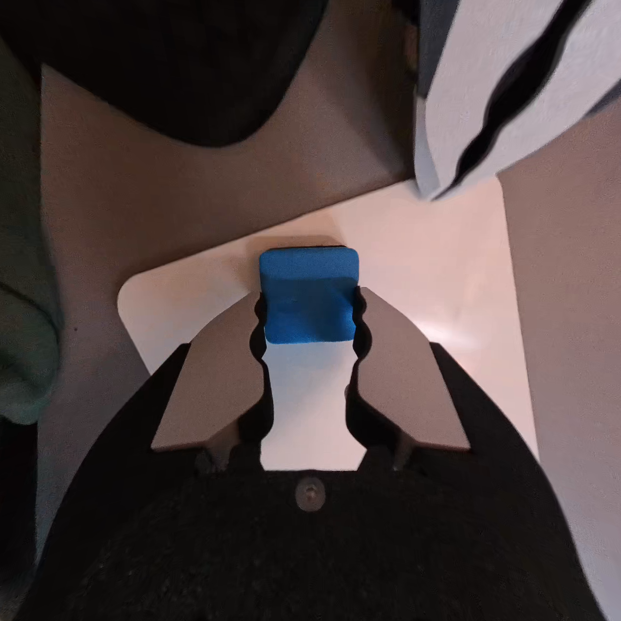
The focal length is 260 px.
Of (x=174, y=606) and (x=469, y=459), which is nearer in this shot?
(x=174, y=606)

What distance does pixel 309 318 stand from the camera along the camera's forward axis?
0.448 ft

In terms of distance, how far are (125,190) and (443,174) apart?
0.162 meters

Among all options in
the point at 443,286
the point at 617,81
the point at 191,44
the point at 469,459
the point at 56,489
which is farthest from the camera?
the point at 56,489

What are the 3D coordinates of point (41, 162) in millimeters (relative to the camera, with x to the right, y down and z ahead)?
(-142, -78, 138)

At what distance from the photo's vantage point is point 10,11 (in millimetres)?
109

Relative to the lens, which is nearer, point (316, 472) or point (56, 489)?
point (316, 472)

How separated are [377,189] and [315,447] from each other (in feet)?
0.559

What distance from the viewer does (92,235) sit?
14.7 centimetres

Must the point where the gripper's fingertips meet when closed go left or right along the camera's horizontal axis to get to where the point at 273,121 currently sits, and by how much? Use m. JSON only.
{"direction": "left", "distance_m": 0.019}

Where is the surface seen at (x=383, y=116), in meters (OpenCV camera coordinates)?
(0.038, -0.101, 0.135)

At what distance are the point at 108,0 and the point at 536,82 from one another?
169 millimetres

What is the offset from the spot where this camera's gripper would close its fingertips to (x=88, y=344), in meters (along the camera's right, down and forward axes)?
(-0.138, 0.029, 0.018)

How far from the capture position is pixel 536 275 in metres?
0.157

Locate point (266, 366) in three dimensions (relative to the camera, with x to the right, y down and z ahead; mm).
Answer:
(-14, 18, 83)

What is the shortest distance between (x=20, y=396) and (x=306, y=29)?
24.7 centimetres

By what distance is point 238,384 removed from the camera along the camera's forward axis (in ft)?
0.251

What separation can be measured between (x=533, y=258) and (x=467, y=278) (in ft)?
0.130

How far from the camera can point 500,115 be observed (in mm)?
97

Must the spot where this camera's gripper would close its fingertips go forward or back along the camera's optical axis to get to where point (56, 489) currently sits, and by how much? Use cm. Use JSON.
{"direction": "forward", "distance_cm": 4.3}

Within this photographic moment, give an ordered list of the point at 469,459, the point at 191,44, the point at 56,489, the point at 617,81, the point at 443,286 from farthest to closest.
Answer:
1. the point at 56,489
2. the point at 443,286
3. the point at 191,44
4. the point at 617,81
5. the point at 469,459

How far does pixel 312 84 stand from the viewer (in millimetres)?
131

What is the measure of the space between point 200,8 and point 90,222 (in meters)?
0.115

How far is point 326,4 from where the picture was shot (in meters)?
0.123

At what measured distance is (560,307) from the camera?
6.36 inches

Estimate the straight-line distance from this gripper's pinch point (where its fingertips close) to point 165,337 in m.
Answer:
0.095

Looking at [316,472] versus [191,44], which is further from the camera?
[191,44]
